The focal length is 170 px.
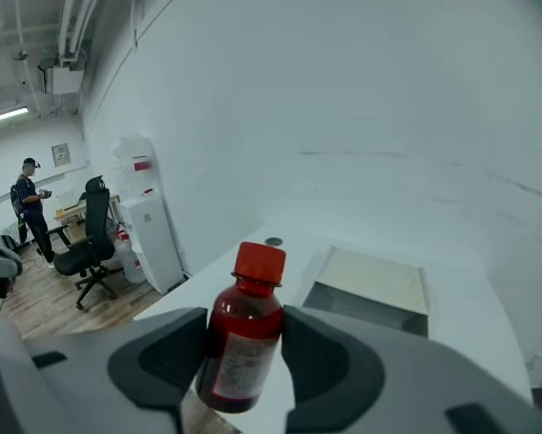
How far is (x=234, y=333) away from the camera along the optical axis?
7.8 centimetres

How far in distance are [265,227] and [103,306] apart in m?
1.496

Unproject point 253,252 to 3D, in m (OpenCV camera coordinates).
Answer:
(-0.010, 0.020, 0.096)

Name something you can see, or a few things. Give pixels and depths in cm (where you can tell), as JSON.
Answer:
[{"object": "small bottle", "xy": [244, 327], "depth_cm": 8.0}, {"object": "distant person", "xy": [28, 205]}]

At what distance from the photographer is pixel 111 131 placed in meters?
1.292

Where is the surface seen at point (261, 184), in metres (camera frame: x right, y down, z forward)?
(-0.036, -0.127, 0.668)

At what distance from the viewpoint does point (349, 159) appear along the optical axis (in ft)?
1.593

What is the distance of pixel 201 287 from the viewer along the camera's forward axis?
392 millimetres

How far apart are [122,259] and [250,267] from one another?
1.678 metres

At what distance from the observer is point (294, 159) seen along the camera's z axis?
573mm

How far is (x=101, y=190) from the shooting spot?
3.481 ft

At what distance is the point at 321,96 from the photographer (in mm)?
457

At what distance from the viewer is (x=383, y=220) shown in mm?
485

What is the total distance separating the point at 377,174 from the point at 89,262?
1834mm

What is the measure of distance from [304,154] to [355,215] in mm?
253

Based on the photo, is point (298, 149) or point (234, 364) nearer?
point (234, 364)

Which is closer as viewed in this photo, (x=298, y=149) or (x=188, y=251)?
(x=298, y=149)

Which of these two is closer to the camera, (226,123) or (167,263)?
(226,123)
